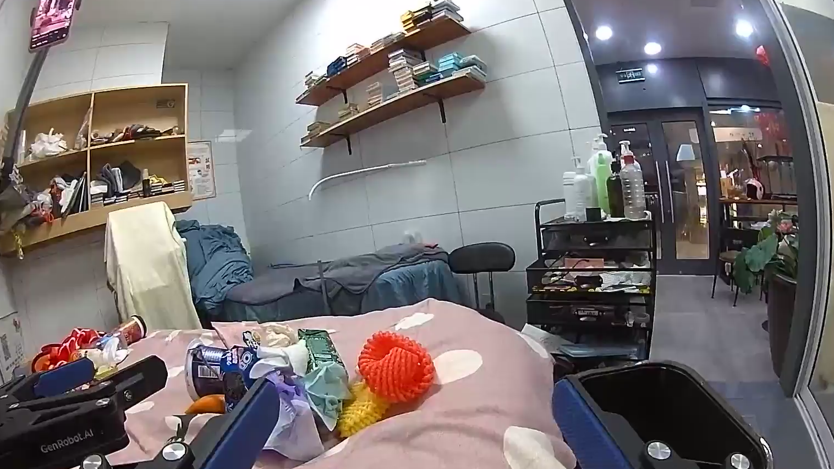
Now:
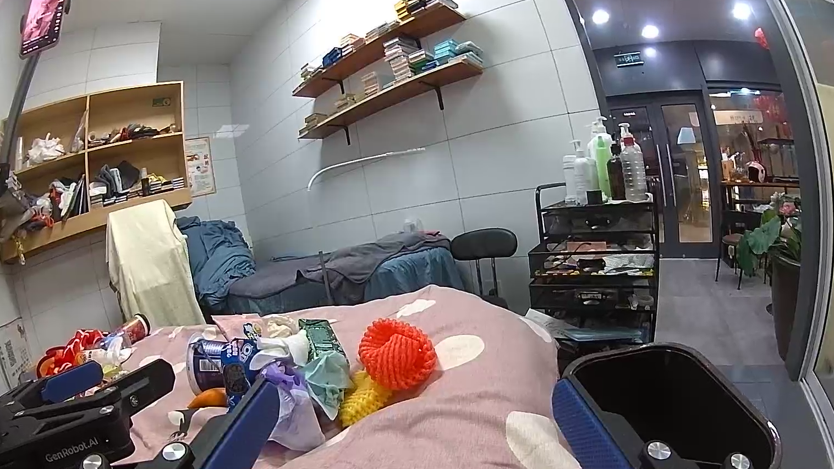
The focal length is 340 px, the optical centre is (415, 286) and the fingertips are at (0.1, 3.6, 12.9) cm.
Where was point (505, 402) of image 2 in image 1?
[503, 417]
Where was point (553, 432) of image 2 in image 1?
[549, 447]
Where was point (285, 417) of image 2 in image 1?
[286, 427]
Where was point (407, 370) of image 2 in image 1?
[406, 383]
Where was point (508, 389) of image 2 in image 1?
[505, 403]
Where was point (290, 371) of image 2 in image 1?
[290, 381]
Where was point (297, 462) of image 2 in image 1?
out of view
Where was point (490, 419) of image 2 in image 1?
[488, 433]
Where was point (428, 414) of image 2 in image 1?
[427, 427]
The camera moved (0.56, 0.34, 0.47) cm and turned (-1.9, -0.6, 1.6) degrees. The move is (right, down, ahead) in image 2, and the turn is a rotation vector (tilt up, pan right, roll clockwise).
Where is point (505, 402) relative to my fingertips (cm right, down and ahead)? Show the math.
In image 1: (503, 417)
Lens distortion: small
With the camera's turn undone = (503, 417) rotated by (1.9, 0.6, -1.6) degrees = (509, 402)
Shift in x = 509 - 505 = 4 px, too small to triangulate
Depth by eye ≈ 27.3 cm
Right of the camera ≈ 7.8 cm
Down from the camera ≈ 10.0 cm
From the fingertips = (right, down, depth) - fingertips = (7.8, 10.0, 27.3) - (0.1, 3.6, 12.9) = (7.7, 6.4, 14.4) cm
Between the fingers? no
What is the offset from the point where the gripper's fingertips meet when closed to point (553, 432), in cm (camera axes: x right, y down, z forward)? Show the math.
In image 1: (549, 447)
Lens distortion: too large to triangulate
Depth by eye ≈ 22.8 cm
Right of the camera ≈ 10.6 cm
Down from the camera ≈ 11.3 cm
From the fingertips = (right, down, depth) - fingertips = (10.6, 11.3, 22.8) - (0.1, 3.6, 12.9) = (10.5, 7.7, 9.9) cm
Between the fingers? no
